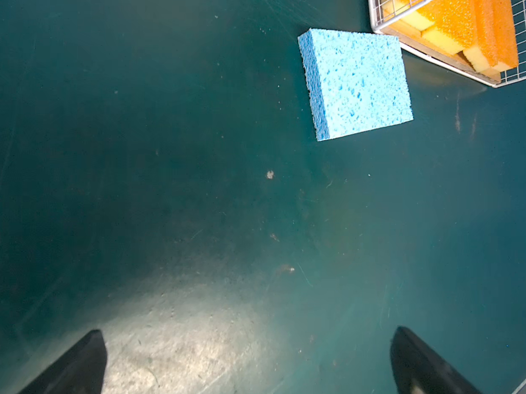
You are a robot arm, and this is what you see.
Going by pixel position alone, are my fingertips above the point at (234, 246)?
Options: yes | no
no
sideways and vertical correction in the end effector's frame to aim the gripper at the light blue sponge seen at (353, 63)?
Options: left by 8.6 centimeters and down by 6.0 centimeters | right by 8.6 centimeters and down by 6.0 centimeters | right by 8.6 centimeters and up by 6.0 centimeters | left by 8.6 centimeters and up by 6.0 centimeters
right by 8.6 centimeters and up by 6.0 centimeters
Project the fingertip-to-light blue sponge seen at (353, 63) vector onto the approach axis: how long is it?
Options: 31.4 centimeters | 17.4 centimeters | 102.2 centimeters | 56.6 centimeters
17.4 centimeters
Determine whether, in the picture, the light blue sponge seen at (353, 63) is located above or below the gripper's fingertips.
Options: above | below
above
